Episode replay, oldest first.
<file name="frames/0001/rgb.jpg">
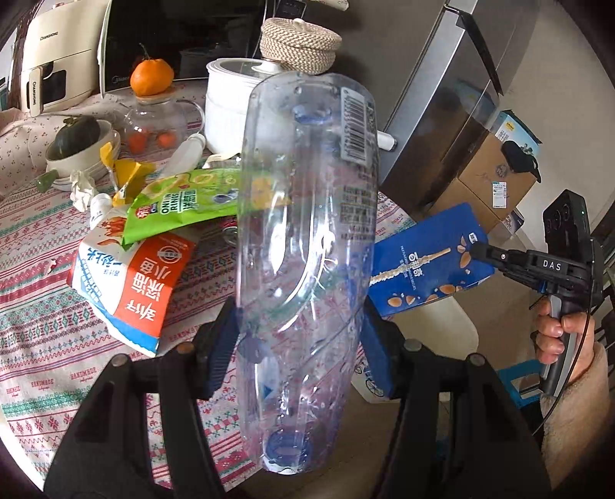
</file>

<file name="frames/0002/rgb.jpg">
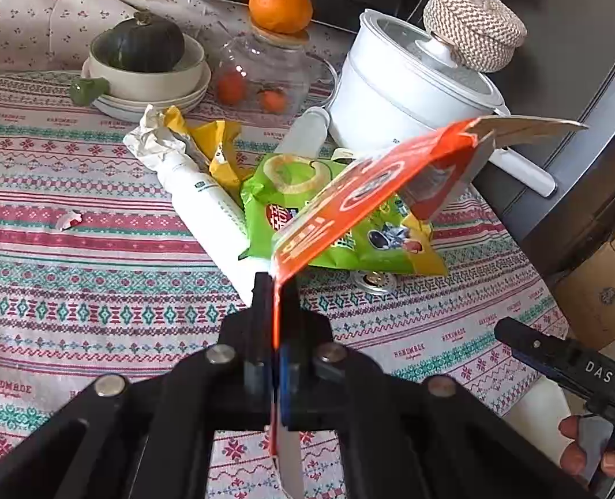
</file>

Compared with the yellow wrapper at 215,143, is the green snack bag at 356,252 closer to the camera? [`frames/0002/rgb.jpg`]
yes
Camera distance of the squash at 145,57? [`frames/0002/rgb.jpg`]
Depth: 322 millimetres.
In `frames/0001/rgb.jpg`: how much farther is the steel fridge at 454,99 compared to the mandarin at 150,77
Just about 186 millimetres.
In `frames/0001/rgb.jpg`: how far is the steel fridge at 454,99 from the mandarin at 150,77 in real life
Roughly 693 millimetres in a straight line.
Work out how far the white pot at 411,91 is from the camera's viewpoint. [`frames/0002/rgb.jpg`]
It's 362 millimetres away.
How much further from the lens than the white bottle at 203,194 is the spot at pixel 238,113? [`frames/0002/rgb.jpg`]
It's 152 millimetres deeper.
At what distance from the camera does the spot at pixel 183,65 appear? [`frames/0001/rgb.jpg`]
Looks like 354 millimetres.
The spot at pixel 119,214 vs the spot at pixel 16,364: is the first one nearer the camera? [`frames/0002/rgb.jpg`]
no
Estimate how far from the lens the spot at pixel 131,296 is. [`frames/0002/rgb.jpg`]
That's 259 millimetres.
